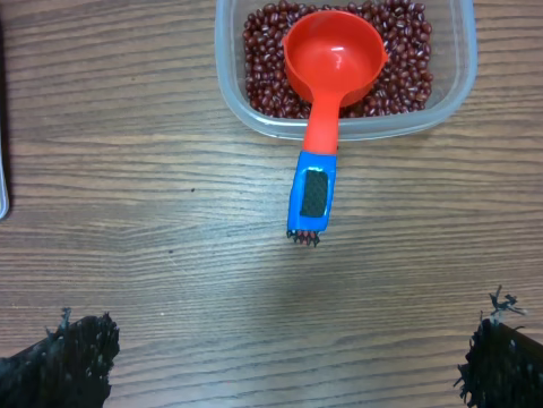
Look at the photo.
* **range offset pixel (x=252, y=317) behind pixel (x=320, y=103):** 7.7 cm
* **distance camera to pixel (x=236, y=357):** 29.1 cm
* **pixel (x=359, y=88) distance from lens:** 22.4 cm
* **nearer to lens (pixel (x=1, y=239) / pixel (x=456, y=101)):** pixel (x=456, y=101)
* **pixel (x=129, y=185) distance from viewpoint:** 29.9 cm
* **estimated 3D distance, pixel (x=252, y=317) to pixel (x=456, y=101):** 21.2 cm
